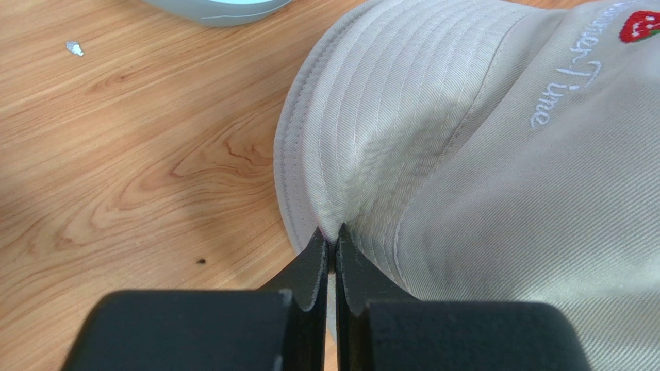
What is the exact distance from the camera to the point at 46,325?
19.6 centimetres

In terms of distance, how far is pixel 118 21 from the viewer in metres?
0.21

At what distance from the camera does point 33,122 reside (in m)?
0.20

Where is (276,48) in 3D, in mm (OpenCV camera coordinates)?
(-45, -107, 254)

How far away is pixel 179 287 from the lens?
23.0cm

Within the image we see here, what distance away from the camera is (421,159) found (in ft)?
0.49

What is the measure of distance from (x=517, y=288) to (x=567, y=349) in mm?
91

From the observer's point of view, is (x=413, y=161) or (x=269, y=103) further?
(x=269, y=103)

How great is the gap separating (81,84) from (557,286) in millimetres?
266

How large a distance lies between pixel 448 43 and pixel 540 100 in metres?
0.04

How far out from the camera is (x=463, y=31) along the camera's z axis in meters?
0.15

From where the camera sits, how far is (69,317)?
7.88 inches

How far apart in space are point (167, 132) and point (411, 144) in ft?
0.55

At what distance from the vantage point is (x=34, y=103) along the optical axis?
196 mm

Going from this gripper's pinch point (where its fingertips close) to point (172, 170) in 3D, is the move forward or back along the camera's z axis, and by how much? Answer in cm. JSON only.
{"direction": "forward", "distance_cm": 7.5}

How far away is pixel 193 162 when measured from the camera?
23.0cm

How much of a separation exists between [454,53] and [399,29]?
0.088ft

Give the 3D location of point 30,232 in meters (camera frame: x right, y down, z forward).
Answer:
(-0.178, 0.026, 0.194)

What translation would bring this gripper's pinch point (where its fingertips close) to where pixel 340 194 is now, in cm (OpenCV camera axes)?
(0.3, -1.7, -1.4)

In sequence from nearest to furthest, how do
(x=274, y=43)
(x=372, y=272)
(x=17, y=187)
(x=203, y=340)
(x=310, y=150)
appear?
1. (x=203, y=340)
2. (x=372, y=272)
3. (x=310, y=150)
4. (x=17, y=187)
5. (x=274, y=43)

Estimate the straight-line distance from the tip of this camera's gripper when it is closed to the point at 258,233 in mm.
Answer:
112

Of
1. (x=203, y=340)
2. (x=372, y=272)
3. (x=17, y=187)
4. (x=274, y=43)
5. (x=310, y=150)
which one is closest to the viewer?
(x=203, y=340)

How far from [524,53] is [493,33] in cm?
1.6

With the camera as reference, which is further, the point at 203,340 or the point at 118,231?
the point at 118,231

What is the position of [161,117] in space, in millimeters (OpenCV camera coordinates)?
(-116, -48, 222)

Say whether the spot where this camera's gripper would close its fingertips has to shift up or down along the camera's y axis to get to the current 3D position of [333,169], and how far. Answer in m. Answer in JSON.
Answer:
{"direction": "up", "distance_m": 0.027}
